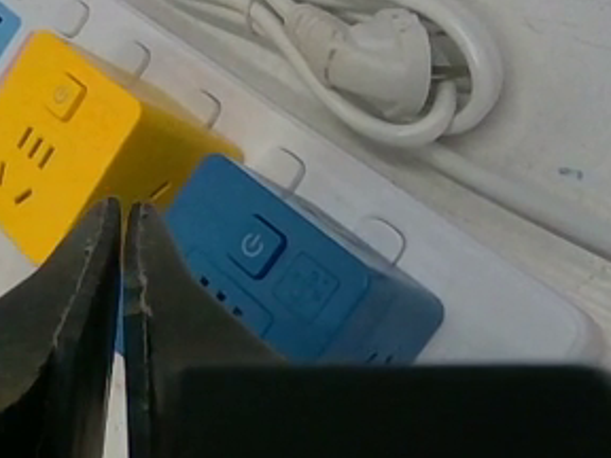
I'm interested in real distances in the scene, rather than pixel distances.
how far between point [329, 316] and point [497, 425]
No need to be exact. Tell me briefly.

163 mm

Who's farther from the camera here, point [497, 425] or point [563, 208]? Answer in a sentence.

Point [563, 208] is the farther one.

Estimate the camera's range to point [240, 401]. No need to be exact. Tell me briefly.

About 34 mm from the camera.

